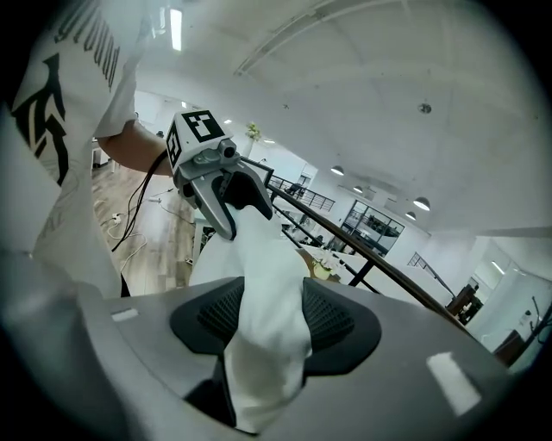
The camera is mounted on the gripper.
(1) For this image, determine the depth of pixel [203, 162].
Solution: 0.5 ft
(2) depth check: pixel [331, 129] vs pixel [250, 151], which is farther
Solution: pixel [331, 129]
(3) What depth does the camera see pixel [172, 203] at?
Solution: 7.4 ft
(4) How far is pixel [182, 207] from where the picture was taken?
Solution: 7.7 ft
